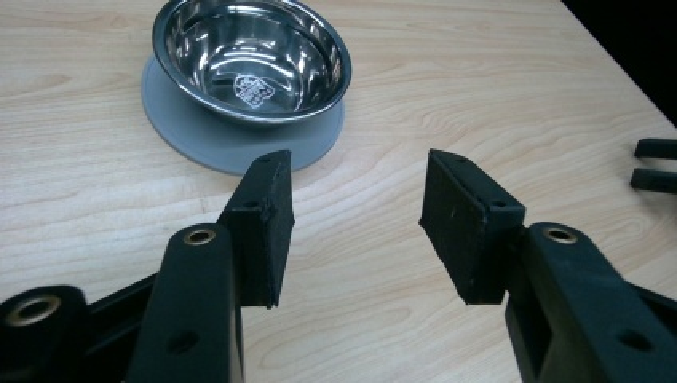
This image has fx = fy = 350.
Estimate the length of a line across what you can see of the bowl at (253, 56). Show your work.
Actual span ≈ 13.0 cm
Opposite edges: (160, 63), (350, 63)
Span in the image = 350 - 160 = 190 px
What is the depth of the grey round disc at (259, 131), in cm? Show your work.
Actual span ≈ 13.8 cm
Opposite edges: (144, 104), (329, 148)
Span in the image = sqrt((329 - 144)^2 + (148 - 104)^2) = 190 px
Depth = focal length * actual span / span in the image = 350 * 13.8 / 190 = 25.4 cm
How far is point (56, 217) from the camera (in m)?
0.199
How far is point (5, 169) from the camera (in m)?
0.203
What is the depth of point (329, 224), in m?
0.250
